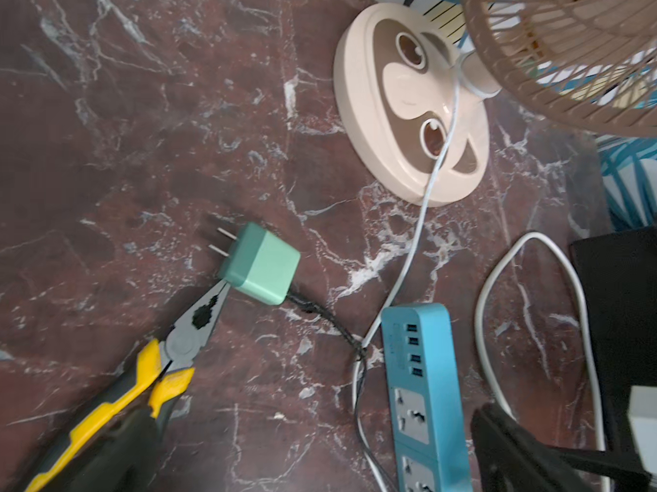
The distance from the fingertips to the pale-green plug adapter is 13.9 centimetres.
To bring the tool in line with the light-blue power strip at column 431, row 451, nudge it right.
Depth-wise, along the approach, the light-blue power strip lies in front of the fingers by 8.7 centimetres.
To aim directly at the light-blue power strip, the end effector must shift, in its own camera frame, down.
